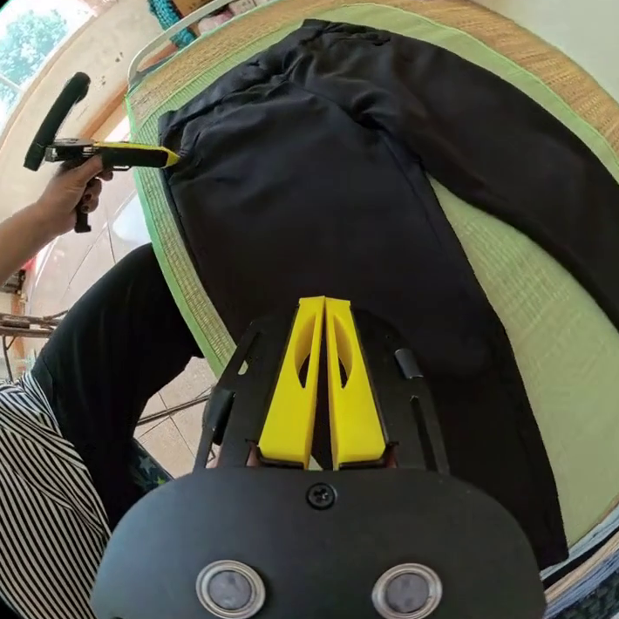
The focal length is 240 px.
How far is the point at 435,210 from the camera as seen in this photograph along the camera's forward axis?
0.20 m

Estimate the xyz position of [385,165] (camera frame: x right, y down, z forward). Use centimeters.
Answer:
(7.5, -14.4, 21.3)

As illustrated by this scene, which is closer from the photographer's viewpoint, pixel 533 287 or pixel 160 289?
pixel 533 287

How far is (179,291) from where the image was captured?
0.799 feet

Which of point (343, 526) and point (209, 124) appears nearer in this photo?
point (343, 526)

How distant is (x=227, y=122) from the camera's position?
25.9 centimetres

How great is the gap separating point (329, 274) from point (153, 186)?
278mm

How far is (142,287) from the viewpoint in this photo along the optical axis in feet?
0.89

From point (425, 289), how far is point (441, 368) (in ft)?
0.23

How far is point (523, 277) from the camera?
0.18 metres

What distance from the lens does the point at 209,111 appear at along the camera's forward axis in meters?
0.27

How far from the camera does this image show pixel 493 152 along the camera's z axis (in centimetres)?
19.4

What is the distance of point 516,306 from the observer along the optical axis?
18.0 centimetres

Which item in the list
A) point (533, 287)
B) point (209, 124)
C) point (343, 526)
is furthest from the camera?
point (209, 124)

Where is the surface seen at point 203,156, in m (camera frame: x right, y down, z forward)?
(-0.136, -0.193, 0.260)

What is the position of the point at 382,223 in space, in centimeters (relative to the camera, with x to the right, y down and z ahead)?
(6.5, -7.7, 20.6)

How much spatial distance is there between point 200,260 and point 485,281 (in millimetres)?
282

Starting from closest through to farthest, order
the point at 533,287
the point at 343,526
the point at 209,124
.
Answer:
the point at 343,526
the point at 533,287
the point at 209,124

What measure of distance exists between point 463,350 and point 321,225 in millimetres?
170

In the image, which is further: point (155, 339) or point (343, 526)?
point (155, 339)

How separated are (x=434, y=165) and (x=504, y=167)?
0.09 meters

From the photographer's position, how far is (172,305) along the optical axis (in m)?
0.29

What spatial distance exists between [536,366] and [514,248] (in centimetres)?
11.8
